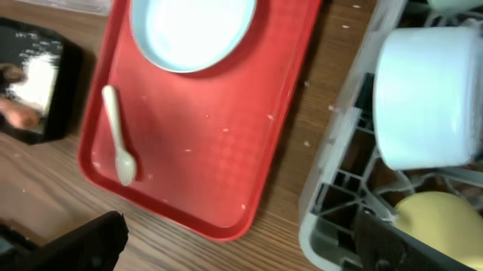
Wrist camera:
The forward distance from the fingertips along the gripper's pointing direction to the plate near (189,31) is 29.8 cm.
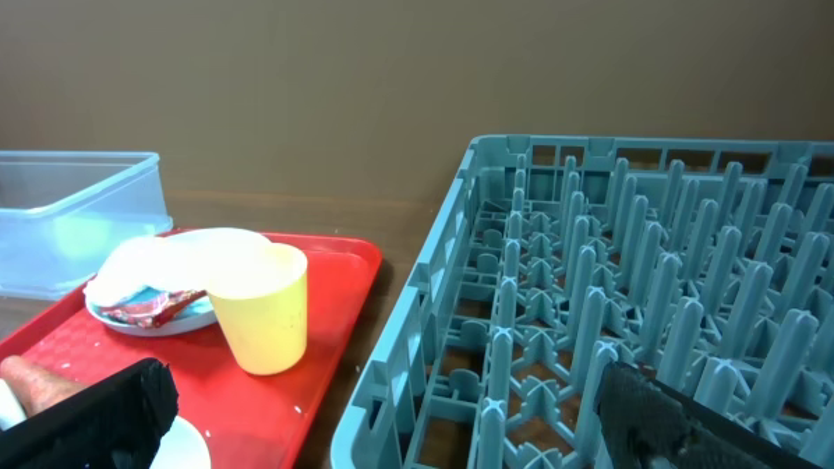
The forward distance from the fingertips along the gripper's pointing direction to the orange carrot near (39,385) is 16.2 cm.
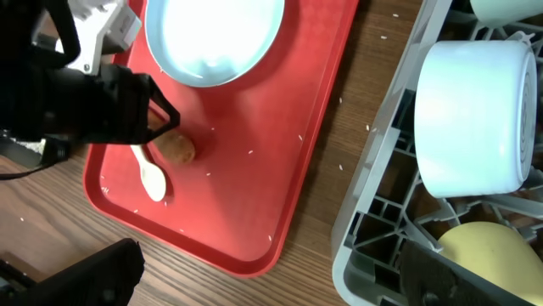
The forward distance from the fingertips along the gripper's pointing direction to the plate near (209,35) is 30.1 cm.
